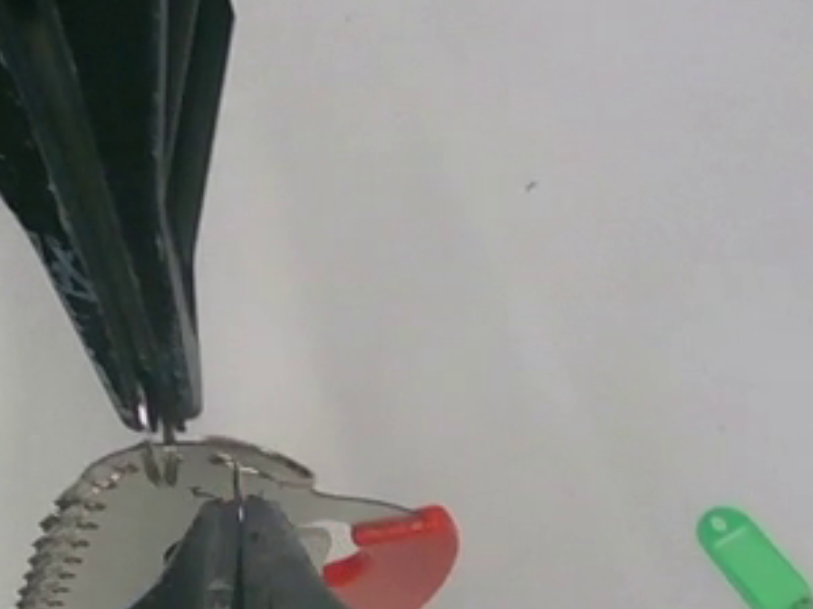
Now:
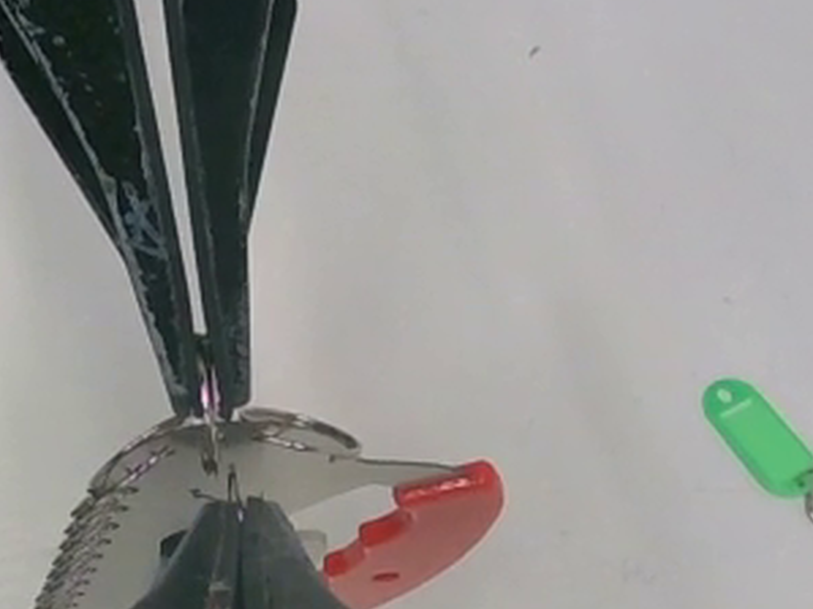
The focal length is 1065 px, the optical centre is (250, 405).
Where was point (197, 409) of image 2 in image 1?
moved
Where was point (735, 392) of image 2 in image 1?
[730, 521]
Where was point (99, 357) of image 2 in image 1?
hidden
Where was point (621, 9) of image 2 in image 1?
[615, 143]
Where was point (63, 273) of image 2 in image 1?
[77, 407]
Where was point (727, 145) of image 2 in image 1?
[720, 274]
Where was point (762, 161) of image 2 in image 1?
[755, 289]
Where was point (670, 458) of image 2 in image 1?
[664, 587]
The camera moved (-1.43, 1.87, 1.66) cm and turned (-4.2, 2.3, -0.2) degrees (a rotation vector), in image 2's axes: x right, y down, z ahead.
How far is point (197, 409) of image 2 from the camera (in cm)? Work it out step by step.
Same point in image 1: it moved, so can't triangulate
Depth ≈ 16.8 cm
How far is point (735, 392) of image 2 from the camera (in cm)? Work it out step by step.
Same point in image 1: (730, 521)
Lens distortion: small
With the camera's turn undone = (730, 521) rotated by (4.2, -2.3, 0.2) degrees = (677, 443)
Disparity in x = 677 − 735 = -58 px
Pixels from centre = 677 − 250 = 427 px
Depth = (focal length × move right − pixels from centre × move ahead) / disparity = (1065 × (-1.43) − 427 × 1.66) / (-58) = (-1522.95 − 708.82) / (-58) = -2231.77 / (-58) = 38.5 cm
